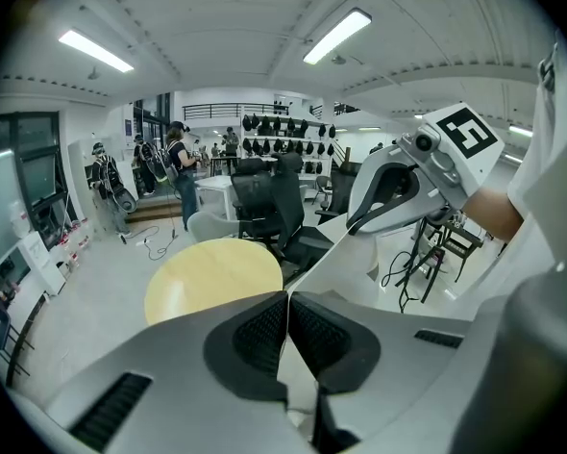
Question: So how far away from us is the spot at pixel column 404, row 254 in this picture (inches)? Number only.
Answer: 71.5

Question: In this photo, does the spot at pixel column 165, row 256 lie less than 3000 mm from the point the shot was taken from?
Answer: yes

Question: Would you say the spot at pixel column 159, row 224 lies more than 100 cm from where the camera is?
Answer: yes

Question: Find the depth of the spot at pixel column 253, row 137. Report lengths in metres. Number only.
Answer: 2.396

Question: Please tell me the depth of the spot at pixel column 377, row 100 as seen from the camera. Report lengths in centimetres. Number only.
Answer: 273.3

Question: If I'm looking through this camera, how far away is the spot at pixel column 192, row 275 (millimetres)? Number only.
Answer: 578

